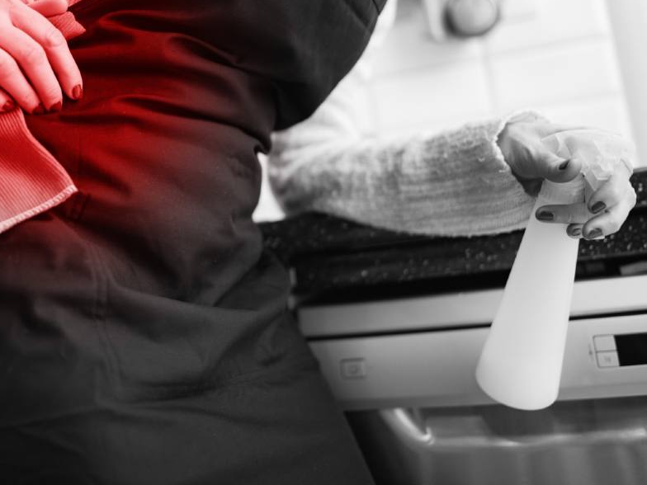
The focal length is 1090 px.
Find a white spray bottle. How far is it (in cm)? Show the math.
Position in the image: (543, 282)
Edge pixels: (507, 406), (591, 129)
Size in pixels = sqrt((591 - 507)^2 + (406 - 129)^2) = 289 px
Actual size ≈ 25.5 cm
Distance = focal length * actual size / size in pixels = 1090 * 25.5 / 289 = 96.2 cm
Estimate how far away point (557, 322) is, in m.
0.95
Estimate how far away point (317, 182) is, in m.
1.19
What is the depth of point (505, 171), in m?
1.00
